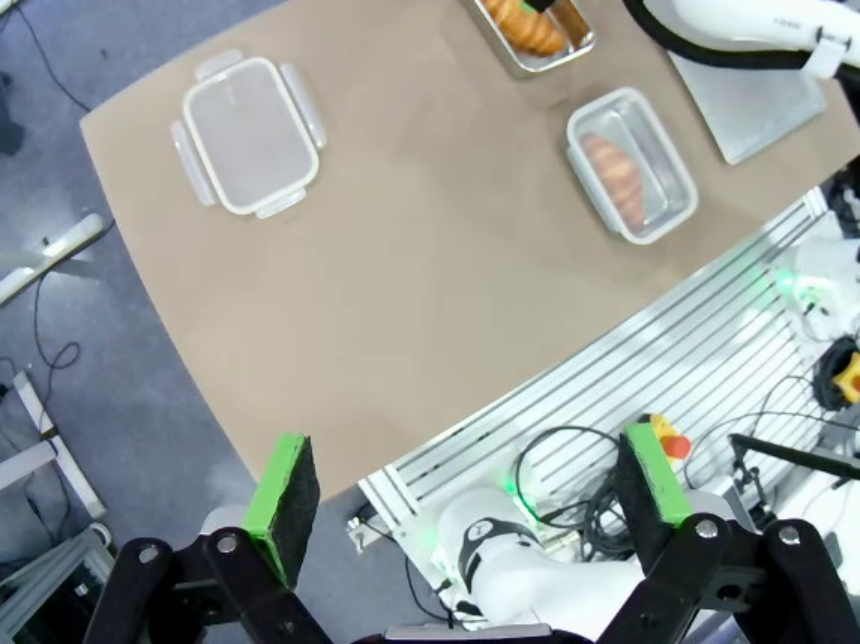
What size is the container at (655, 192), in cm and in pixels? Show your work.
True size ≈ 19.7 cm
Edges: (590, 102), (668, 232)
Apparent size = √((668 - 590)² + (232 - 102)²) = 152 px
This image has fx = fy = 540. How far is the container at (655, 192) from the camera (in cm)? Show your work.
Depth = focal length × true size / apparent size = 540 × 19.7 / 152 = 70.0 cm
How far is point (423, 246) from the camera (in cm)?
66.6
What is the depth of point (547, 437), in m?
0.835
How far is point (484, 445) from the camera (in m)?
0.823
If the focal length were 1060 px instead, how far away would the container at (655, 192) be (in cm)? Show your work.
Depth = focal length × true size / apparent size = 1060 × 19.7 / 152 = 137.4 cm
